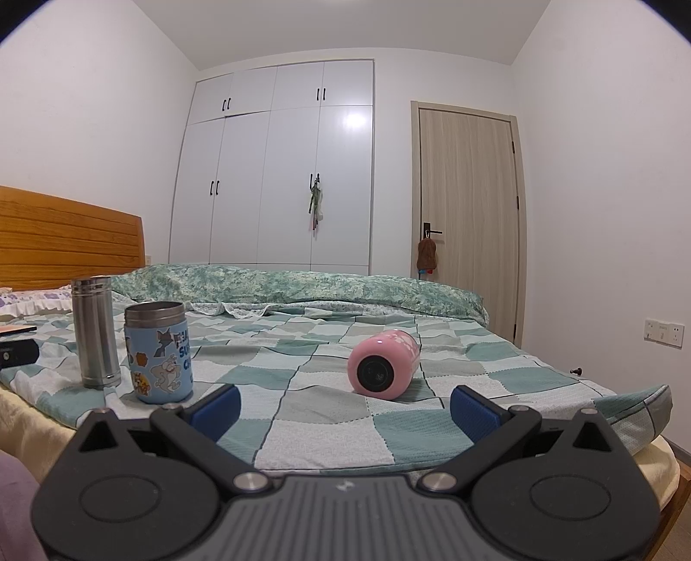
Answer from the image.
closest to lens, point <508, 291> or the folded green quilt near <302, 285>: The folded green quilt near <302, 285>.
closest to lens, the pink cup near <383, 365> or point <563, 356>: The pink cup near <383, 365>.
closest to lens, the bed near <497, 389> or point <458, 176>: The bed near <497, 389>.
